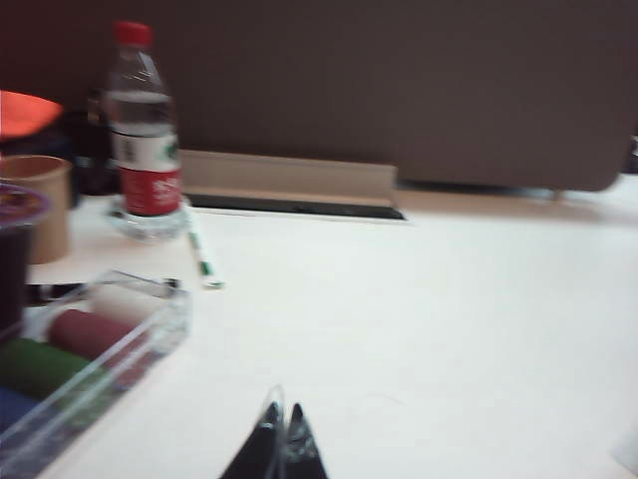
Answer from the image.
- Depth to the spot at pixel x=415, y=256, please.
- That's 0.564 m.
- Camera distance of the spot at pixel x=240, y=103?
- 0.701 m, roughly.
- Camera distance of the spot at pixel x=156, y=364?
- About 0.346 m.
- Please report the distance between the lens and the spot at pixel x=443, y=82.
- Looks like 0.708 m.
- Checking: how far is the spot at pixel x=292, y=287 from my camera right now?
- I'd estimate 0.469 m.
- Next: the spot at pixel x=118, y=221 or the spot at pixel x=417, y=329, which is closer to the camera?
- Should be the spot at pixel x=417, y=329.
